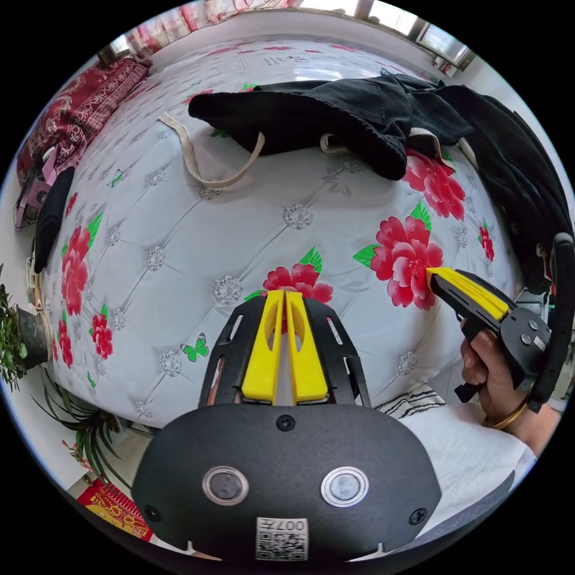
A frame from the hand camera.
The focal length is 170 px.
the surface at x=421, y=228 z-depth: 17 cm
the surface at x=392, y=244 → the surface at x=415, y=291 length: 6 cm
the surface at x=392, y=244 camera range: 16 cm
